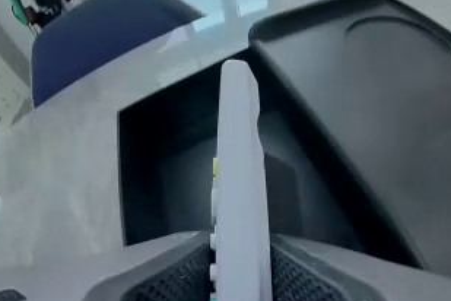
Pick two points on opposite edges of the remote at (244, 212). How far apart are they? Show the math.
Physical size: about 2.4 cm
Opposite edges: (211, 214), (267, 212)
Size in the image = sqrt((267 - 211)^2 + (214 - 212)^2) = 56 px
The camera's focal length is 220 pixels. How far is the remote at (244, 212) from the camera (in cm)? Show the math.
Distance from the camera = focal length * physical size / size in the image = 220 * 2.4 / 56 = 9.4 cm
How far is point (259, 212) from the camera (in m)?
0.093
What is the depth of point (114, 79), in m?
0.325
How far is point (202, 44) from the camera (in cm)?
32.4
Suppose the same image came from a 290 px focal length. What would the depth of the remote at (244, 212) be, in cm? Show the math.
Distance from the camera = focal length * physical size / size in the image = 290 * 2.4 / 56 = 12.4 cm
